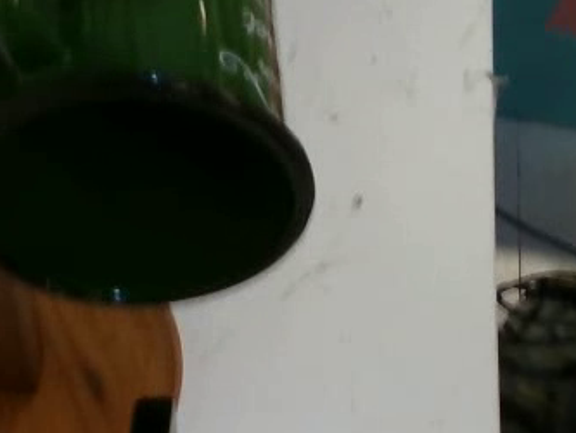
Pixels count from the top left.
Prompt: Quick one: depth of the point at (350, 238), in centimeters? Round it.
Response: approx. 52cm

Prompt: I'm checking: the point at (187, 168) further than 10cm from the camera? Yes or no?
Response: yes

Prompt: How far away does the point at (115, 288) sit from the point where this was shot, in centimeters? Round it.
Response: approx. 29cm

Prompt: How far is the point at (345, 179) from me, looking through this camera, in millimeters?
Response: approx. 533mm

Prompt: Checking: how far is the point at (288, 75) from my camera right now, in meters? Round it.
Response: approx. 0.56m

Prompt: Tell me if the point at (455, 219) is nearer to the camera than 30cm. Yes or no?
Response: no

